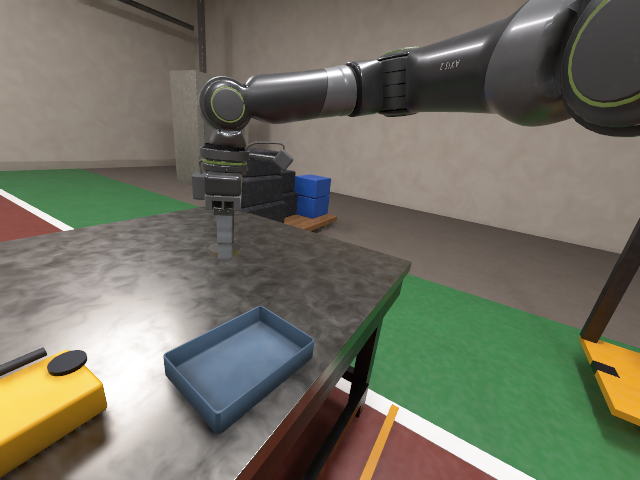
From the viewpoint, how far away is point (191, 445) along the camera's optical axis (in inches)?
16.99

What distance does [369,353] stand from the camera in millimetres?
1283

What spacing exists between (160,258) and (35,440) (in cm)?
66.1

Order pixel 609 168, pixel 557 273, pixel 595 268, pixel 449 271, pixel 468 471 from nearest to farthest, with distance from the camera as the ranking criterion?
pixel 468 471 → pixel 449 271 → pixel 557 273 → pixel 595 268 → pixel 609 168

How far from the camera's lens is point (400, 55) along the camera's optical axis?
0.421m

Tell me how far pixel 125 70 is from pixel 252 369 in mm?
9168

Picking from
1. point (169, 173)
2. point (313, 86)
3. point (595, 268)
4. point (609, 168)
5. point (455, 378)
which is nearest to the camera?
point (313, 86)

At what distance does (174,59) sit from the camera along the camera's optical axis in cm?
794.7

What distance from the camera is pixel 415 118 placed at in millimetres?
5740

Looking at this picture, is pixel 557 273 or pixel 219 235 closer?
pixel 219 235

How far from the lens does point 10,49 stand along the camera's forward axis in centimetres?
539.7

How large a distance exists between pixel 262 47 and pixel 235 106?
8.368m

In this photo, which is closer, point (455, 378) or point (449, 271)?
point (455, 378)

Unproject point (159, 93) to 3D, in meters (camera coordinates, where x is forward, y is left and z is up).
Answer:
(7.849, 4.455, 4.066)

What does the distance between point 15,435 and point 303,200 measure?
12.683 ft

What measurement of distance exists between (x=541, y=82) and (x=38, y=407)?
2.276 ft

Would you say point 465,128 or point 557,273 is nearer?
point 557,273

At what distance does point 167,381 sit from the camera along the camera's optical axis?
1.746ft

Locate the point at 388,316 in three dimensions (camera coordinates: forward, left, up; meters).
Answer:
(2.277, -0.552, -0.616)

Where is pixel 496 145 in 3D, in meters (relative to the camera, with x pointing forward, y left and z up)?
(5.156, -3.218, 1.723)

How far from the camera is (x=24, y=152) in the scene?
592.0 centimetres

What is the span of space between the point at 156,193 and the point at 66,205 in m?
1.352

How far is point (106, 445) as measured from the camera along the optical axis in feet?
1.376
